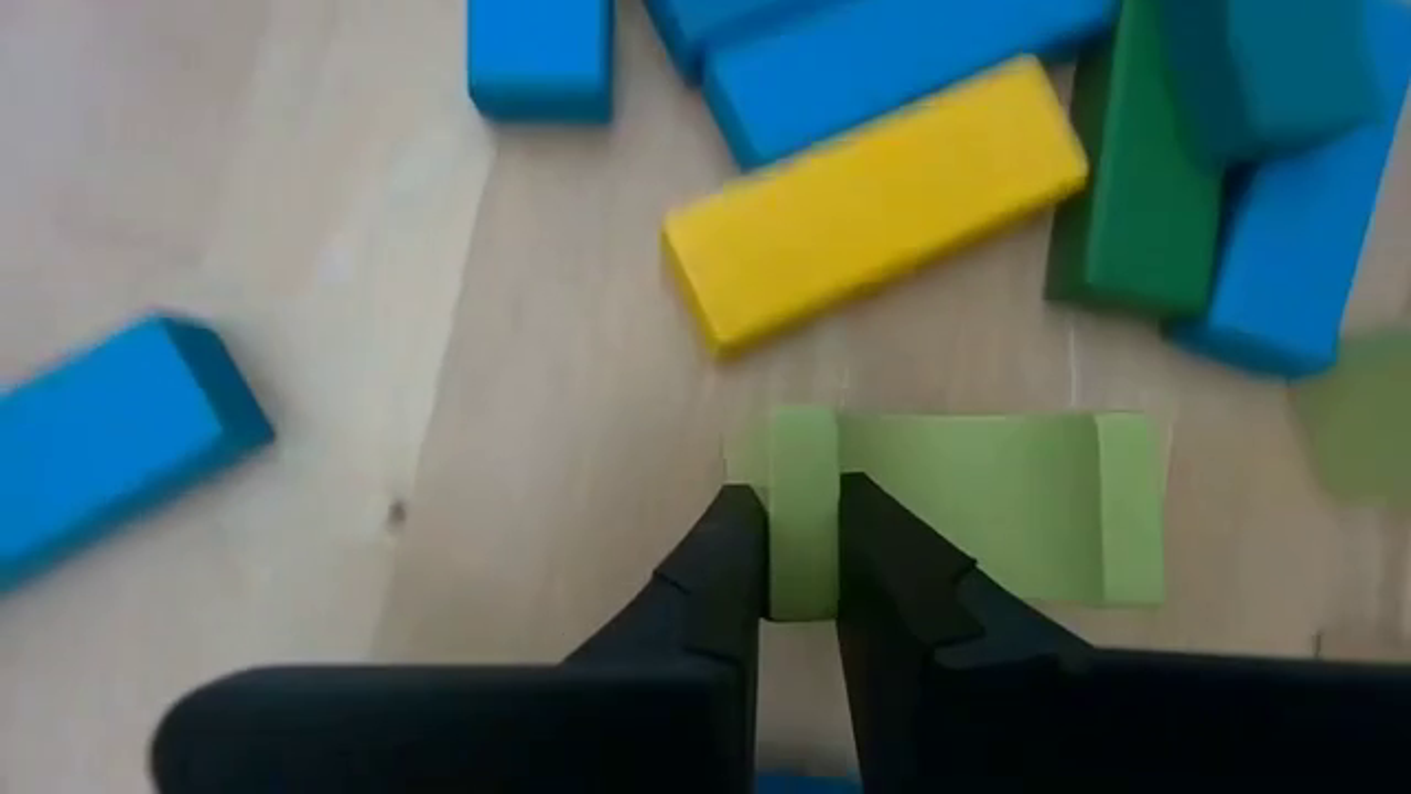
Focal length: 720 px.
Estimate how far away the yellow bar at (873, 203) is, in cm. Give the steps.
Actual size ~ 7.6 cm
Opposite edges: (686, 289), (1065, 115)
Apparent size = sqrt((1065 - 686)**2 + (289 - 115)**2) = 417 px
Distance = focal length * actual size / apparent size = 720 * 7.6 / 417 = 13.1 cm
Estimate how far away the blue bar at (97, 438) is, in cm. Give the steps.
Actual size ~ 2.5 cm
Opposite edges: (58, 366), (138, 513)
Apparent size = sqrt((138 - 58)**2 + (513 - 366)**2) = 167 px
Distance = focal length * actual size / apparent size = 720 * 2.5 / 167 = 10.8 cm
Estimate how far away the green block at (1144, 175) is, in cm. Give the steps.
Actual size ~ 4.7 cm
Opposite edges: (1125, 309), (1162, 56)
Apparent size = sqrt((1162 - 1125)**2 + (309 - 56)**2) = 256 px
Distance = focal length * actual size / apparent size = 720 * 4.7 / 256 = 13.2 cm
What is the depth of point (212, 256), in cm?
12.7
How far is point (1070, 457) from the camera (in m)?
0.120
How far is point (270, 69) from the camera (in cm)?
13.1
